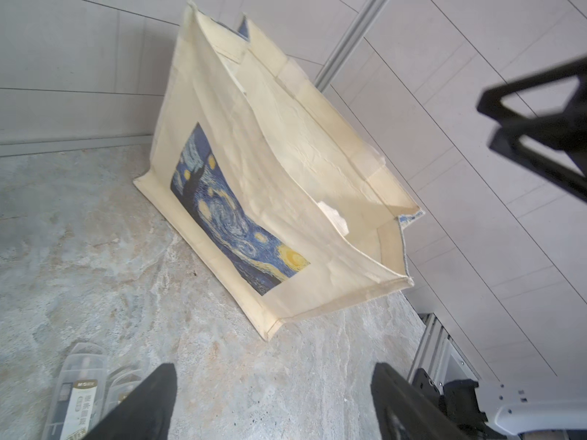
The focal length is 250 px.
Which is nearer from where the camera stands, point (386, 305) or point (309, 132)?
point (309, 132)

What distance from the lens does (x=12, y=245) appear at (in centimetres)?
28.1

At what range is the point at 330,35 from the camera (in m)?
0.625

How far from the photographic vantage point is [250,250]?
34.0 cm

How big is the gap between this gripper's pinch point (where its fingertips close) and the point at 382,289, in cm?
19.8

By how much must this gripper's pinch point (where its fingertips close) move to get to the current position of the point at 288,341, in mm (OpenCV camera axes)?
(-3, 152, 345)

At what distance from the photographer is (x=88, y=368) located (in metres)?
0.258

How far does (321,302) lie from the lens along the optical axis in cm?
33.1

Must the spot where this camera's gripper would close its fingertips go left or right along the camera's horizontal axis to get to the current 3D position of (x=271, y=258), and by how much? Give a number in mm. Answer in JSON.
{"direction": "left", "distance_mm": 25}

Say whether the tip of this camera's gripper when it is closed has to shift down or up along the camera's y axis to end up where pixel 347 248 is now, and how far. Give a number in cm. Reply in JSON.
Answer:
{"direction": "up", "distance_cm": 2.9}

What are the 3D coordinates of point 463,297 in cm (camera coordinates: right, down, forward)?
(46.3, 20.0, 70.3)

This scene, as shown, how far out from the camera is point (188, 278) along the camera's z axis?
388 mm

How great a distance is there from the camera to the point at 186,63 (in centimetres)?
27.8

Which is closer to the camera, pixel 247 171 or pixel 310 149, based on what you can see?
pixel 247 171

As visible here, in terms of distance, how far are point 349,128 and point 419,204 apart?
1.469 ft

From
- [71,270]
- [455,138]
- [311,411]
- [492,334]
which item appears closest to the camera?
[71,270]

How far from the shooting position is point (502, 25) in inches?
20.98

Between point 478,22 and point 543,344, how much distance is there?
696 mm

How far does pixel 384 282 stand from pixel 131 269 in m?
0.345

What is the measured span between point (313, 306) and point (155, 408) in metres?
0.291

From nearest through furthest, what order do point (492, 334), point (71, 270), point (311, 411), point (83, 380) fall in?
point (83, 380), point (71, 270), point (311, 411), point (492, 334)

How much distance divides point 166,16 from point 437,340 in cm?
90.0

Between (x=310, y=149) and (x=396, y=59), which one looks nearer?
(x=310, y=149)

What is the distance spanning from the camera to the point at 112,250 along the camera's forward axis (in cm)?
34.4

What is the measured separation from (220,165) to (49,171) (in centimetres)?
28.5

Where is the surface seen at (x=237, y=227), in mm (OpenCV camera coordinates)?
(-74, 10, 314)

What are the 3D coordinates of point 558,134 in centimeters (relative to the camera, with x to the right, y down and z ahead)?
(17.6, -5.3, 18.0)
